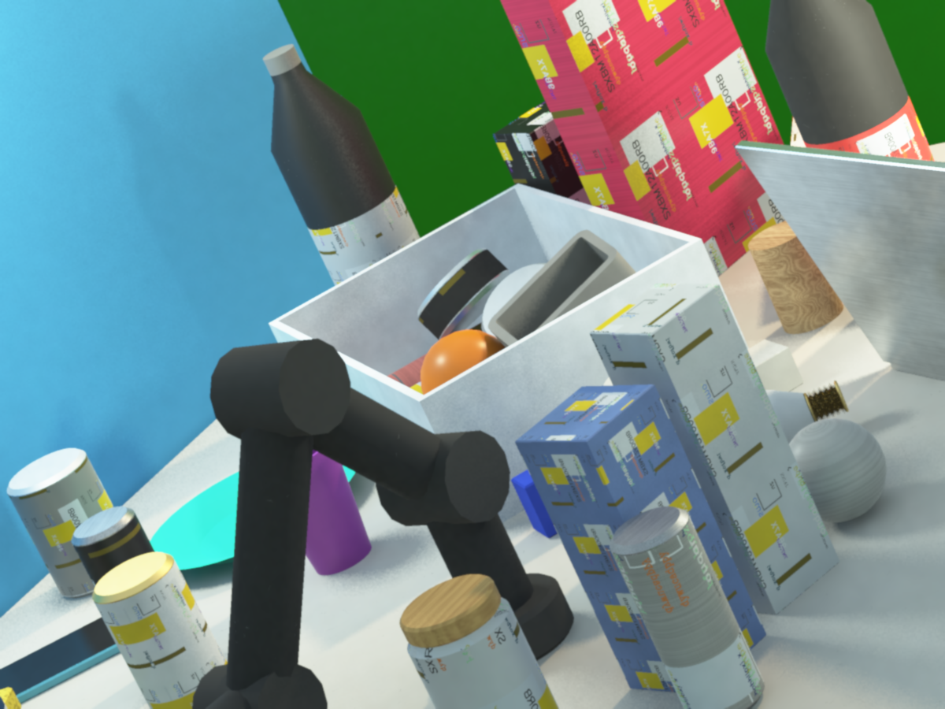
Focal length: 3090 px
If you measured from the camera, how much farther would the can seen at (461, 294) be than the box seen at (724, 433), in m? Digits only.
0.60

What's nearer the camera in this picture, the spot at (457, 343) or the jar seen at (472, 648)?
jar seen at (472, 648)

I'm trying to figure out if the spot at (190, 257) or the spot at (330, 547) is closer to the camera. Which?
spot at (330, 547)

